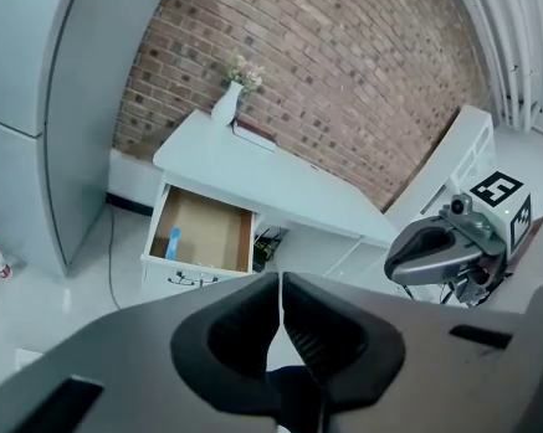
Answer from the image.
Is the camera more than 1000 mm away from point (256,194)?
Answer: nope
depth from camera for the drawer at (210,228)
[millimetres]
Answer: approximately 672 mm
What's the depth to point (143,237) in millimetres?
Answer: approximately 1056 mm
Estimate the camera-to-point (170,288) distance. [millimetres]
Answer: approximately 845 mm
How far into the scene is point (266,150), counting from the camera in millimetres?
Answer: approximately 916 mm
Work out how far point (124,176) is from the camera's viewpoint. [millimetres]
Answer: approximately 971 mm
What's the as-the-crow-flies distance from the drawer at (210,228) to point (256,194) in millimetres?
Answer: approximately 243 mm
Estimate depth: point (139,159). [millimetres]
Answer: approximately 961 mm
